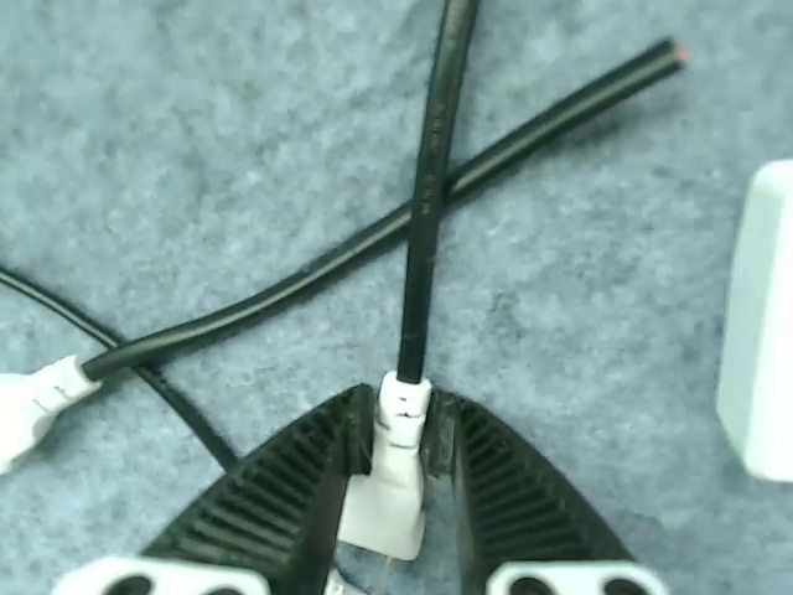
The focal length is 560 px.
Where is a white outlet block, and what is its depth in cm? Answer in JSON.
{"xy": [762, 322], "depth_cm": 9.5}
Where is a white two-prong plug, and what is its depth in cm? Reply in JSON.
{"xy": [387, 490], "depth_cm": 12.2}
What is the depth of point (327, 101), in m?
0.102
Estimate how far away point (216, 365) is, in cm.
12.5
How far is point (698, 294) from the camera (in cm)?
10.4
